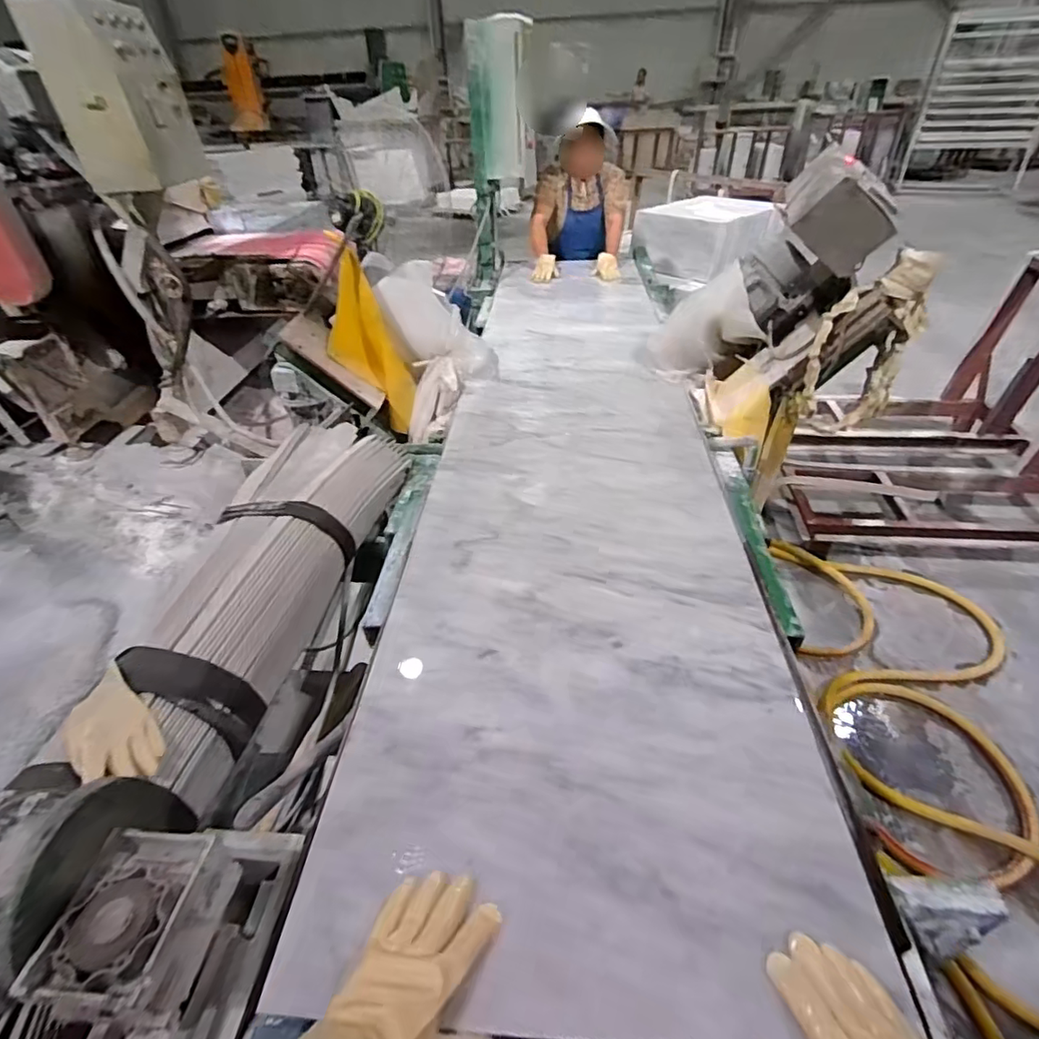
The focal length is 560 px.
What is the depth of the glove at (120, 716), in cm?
81.5
